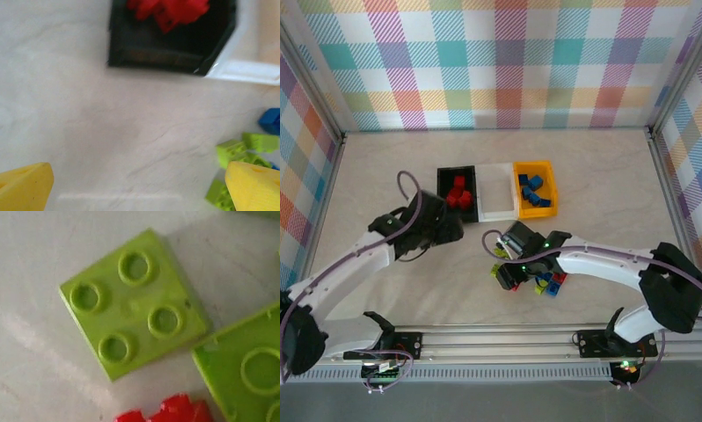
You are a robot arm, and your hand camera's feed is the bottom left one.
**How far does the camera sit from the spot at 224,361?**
Roughly 4.6 inches.

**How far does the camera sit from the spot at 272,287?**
Roughly 4.8 inches.

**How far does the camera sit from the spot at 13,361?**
Roughly 5.8 inches.

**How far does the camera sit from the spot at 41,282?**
Roughly 5.6 inches.

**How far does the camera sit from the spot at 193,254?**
Roughly 5.0 inches.

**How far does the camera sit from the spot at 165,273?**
Roughly 4.4 inches.

